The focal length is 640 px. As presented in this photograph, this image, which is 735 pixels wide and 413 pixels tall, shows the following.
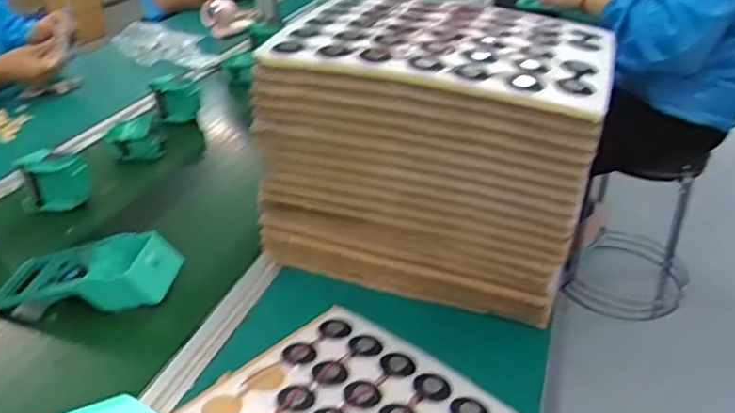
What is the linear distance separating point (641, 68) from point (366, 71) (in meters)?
0.89

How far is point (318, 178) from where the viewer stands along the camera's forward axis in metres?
0.64

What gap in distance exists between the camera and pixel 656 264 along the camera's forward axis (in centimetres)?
187.4

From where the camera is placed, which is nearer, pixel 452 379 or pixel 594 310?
pixel 452 379

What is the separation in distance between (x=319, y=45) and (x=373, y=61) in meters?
0.06

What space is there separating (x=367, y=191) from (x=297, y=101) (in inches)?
4.41

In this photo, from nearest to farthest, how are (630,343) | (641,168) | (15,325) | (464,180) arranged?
(464,180) → (15,325) → (641,168) → (630,343)

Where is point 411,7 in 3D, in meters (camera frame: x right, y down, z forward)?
(0.049, -0.220, 0.698)

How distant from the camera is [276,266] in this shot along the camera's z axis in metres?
0.72

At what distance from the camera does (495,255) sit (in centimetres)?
61.6

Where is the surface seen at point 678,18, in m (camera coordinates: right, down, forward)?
(0.524, -0.318, 1.063)

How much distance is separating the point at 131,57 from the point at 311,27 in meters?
0.85

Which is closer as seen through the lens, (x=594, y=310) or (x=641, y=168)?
(x=641, y=168)

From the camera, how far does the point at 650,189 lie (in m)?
1.65

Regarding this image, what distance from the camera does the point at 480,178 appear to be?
588mm

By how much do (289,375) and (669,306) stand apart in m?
1.69

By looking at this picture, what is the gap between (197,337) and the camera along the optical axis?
0.64 meters

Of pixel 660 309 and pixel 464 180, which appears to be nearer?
pixel 464 180

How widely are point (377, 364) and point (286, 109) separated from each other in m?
0.26

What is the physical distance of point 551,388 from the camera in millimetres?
2202

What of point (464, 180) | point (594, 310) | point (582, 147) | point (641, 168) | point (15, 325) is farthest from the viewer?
point (594, 310)

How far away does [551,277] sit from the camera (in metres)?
0.60

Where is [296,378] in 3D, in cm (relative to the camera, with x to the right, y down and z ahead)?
(-6.2, 15.1, 56.2)
